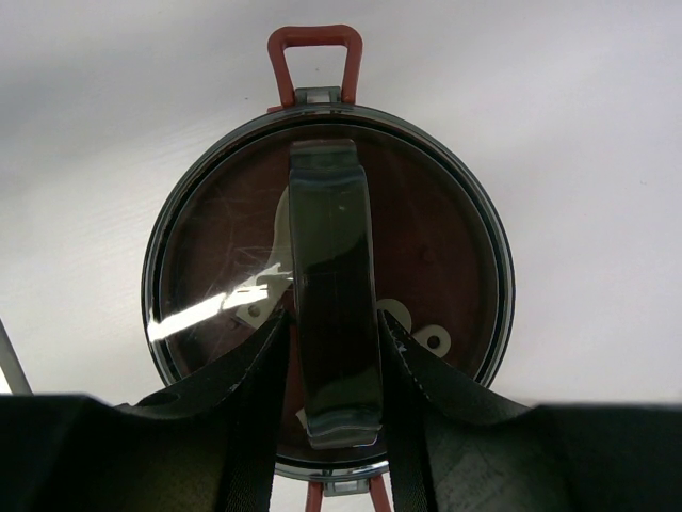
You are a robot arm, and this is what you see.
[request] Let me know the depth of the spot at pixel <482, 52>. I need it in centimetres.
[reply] Estimated at 34.0 cm.
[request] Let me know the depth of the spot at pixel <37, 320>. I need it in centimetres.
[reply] Estimated at 32.1 cm.
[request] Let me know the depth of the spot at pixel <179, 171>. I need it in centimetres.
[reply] Estimated at 32.6 cm.
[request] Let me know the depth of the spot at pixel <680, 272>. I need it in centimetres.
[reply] Estimated at 35.7 cm.
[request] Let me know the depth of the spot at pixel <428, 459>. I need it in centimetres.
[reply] Estimated at 6.3 cm.
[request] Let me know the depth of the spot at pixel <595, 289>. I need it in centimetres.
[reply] Estimated at 35.2 cm.
